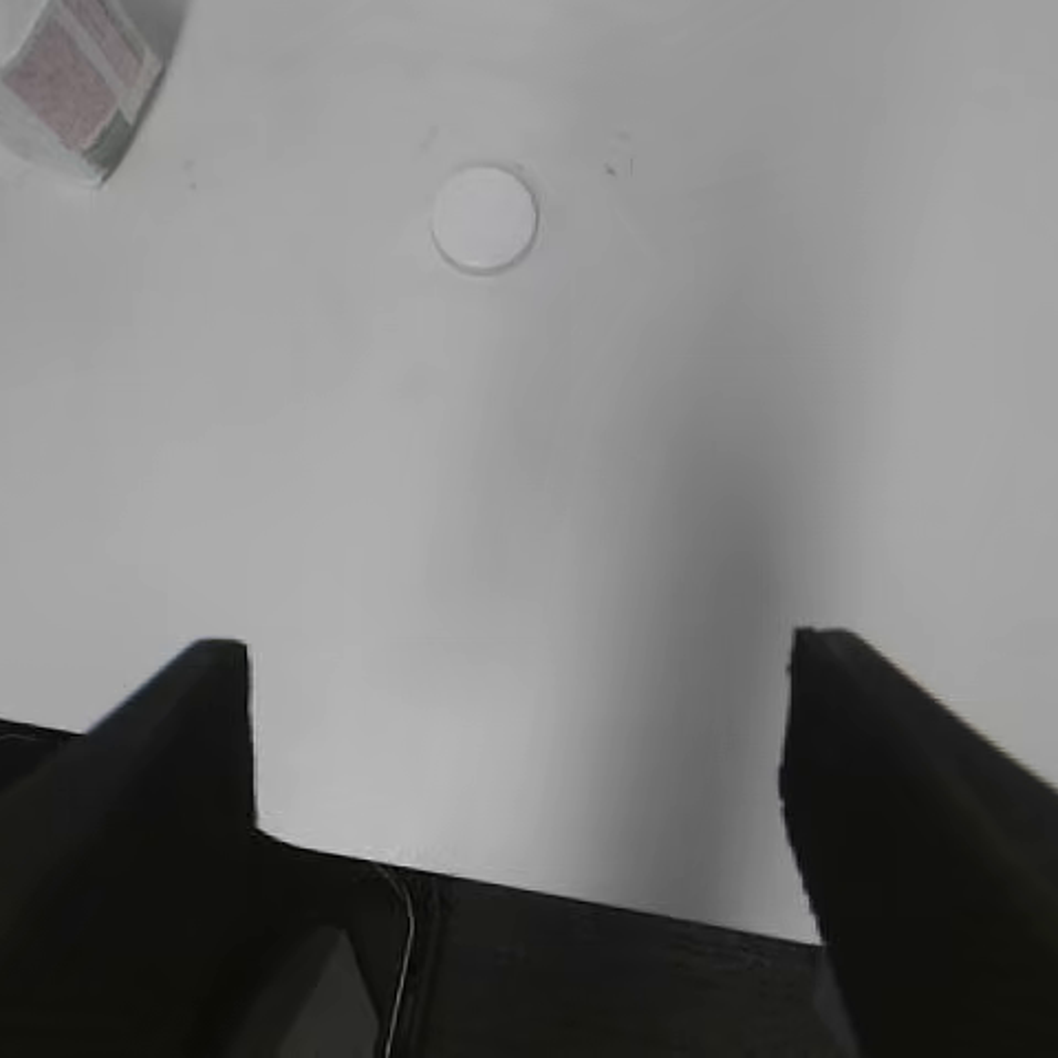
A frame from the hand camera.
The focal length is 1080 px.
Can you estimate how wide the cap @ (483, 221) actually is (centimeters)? 4
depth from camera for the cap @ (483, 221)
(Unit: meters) 0.40
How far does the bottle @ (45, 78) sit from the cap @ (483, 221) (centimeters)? 15
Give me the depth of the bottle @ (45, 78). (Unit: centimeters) 33
